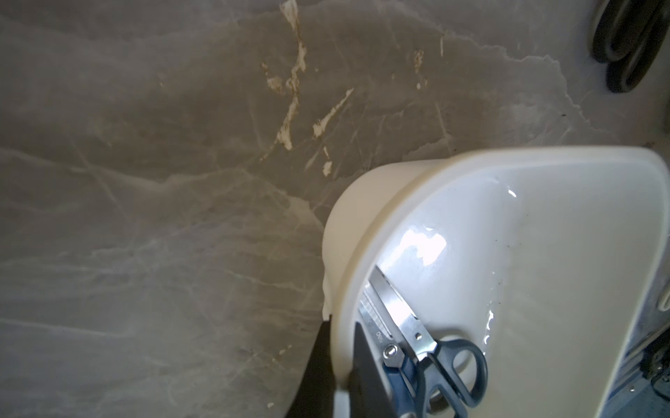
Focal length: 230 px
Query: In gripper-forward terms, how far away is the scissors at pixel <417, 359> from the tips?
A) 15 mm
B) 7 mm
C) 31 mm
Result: C
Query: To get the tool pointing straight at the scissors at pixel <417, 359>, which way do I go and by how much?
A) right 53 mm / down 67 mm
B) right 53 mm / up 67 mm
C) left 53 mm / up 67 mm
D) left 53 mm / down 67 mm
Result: A
